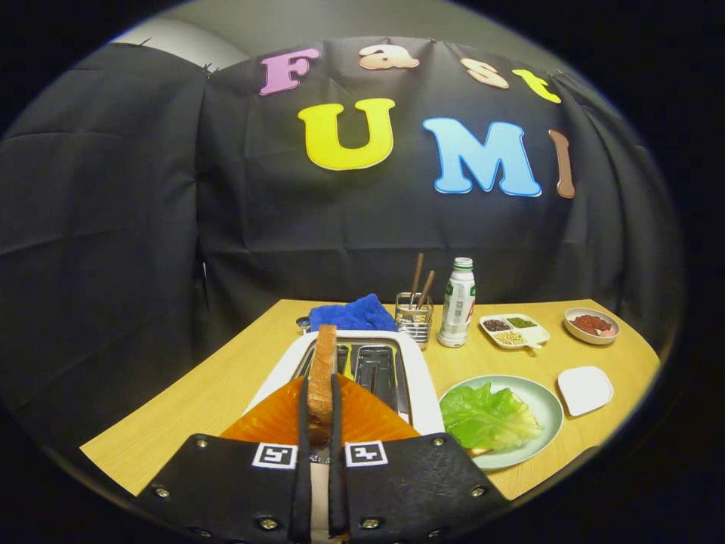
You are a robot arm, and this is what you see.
**checking depth order, the surface at <526, 214> or the wooden desk at <195, 400> nearer the camera? Reply in plain English.**
Of the surface at <526, 214> and the wooden desk at <195, 400>, the camera is closer to the wooden desk at <195, 400>.

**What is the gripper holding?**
A slice of bread

**If you stretched a string from the wooden desk at <195, 400> straight to the surface at <333, 145>, how long would it be? Answer in centimetres. Reply in plain English.**
Straight-line distance, the wooden desk at <195, 400> to the surface at <333, 145>: 84.0 cm.

**Depth of the surface at <333, 145> from the viewer? Answer in centimetres. Reply in plain English.**
The surface at <333, 145> lies at roughly 69.2 cm from the camera.

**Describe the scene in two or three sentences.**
A gripper with orange fingers works over a light wooden table set with a white toaster, a bottle, a blue cloth and several dishes of food, including green lettuce on a plate. Behind the table hangs a black cloth backdrop with colorful letters spelling "Fast UMI".

**Checking: how far is the white two-slot toaster at <425, 393> from my camera right now? Answer in centimetres. Reply in plain English.**
The depth of the white two-slot toaster at <425, 393> is 14.4 cm.

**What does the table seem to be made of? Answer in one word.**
Wood

